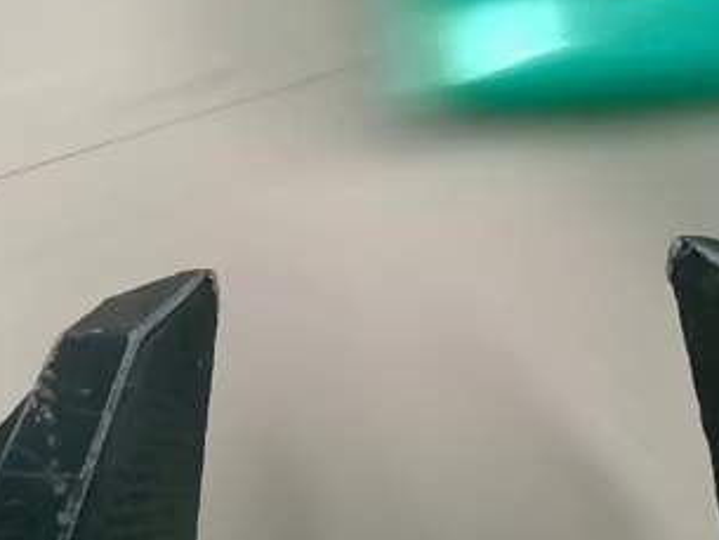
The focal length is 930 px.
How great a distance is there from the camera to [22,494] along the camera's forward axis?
63mm

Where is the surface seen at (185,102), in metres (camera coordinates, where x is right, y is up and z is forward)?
(-0.053, 0.051, 0.280)

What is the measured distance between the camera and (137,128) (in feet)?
0.894

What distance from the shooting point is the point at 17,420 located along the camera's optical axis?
2.71 inches

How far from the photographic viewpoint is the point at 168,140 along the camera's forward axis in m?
0.267

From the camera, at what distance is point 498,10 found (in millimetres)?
230

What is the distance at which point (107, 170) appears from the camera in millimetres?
260

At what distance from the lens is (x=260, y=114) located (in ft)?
0.884

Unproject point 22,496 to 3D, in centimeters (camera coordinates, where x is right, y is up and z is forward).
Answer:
(-2.3, -1.5, 6.3)

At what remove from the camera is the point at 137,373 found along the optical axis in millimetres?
72

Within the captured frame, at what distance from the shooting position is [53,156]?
0.268m
